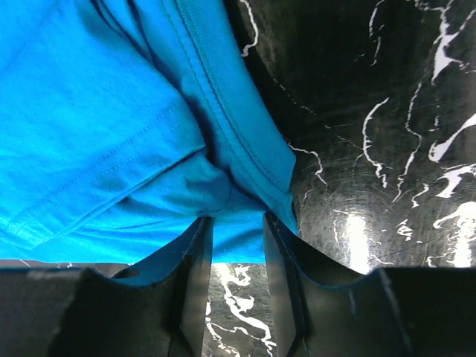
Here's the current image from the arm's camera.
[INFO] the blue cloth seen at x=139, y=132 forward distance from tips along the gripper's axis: 0.6 in
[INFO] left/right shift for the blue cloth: left by 1.7 in
